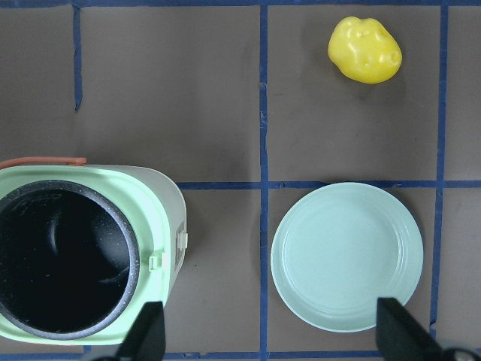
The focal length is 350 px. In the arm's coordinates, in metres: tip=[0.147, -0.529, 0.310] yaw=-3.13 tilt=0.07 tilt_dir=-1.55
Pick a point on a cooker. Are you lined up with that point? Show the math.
Cooker: pixel (161, 203)
Where the gripper would land: (252, 218)
Gap right in the picture ≈ -0.086 m
Gap up in the picture ≈ 0.036 m
Picture right, in the arm's axes = (cos(yaw), sin(yaw)) = (cos(-3.13), sin(-3.13)) = (-1.000, -0.012)
Picture up, in the arm's axes = (-sin(yaw), cos(yaw)) = (0.012, -1.000)
Move = gap right × picture right + gap up × picture up = -0.086 × (-1.000, -0.012) + 0.036 × (0.012, -1.000) = (0.086, -0.035) m
Target = tip + move = (0.147, -0.529) + (0.086, -0.035) = (0.233, -0.564) m
Length of the move = √(0.086² + (-0.035)²) = 0.093 m
Lined up (within 0.02 m)? 0.093 ≥ 0.02, so no
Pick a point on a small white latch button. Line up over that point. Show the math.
Small white latch button: pixel (181, 241)
Where the gripper would land: (252, 218)
Gap right in the picture ≈ -0.079 m
Gap up in the picture ≈ -0.010 m
Picture right, in the arm's axes = (cos(yaw), sin(yaw)) = (cos(-3.13), sin(-3.13)) = (-1.000, -0.012)
Picture up, in the arm's axes = (-sin(yaw), cos(yaw)) = (0.012, -1.000)
Move = gap right × picture right + gap up × picture up = -0.079 × (-1.000, -0.012) + (-0.010) × (0.012, -1.000) = (0.079, 0.011) m
Target = tip + move = (0.147, -0.529) + (0.079, 0.011) = (0.226, -0.518) m
Length of the move = √(0.079² + 0.011²) = 0.080 m
Lined up already (within 0.02 m)? 0.080 ≥ 0.02, so no
